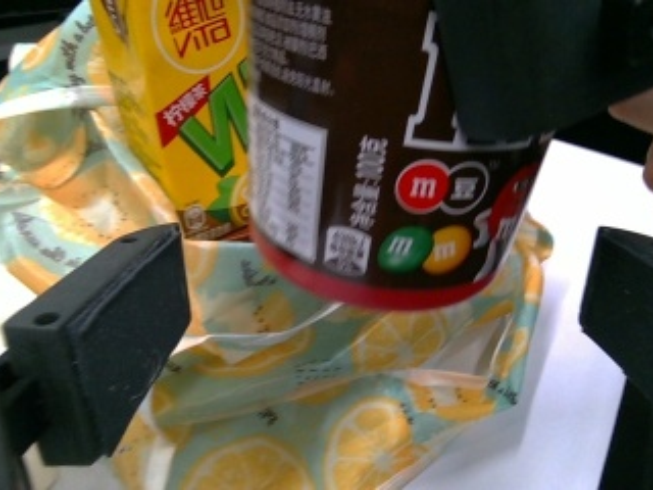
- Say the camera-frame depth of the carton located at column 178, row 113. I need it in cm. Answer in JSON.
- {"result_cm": 16.3}
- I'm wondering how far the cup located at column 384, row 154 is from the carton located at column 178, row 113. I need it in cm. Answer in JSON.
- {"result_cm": 12.3}
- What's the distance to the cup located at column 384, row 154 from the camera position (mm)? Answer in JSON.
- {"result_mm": 62}
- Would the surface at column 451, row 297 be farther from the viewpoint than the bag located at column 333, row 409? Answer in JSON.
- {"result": false}
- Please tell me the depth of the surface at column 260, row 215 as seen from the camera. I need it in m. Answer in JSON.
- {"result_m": 0.085}
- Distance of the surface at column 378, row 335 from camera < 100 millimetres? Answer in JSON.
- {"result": false}
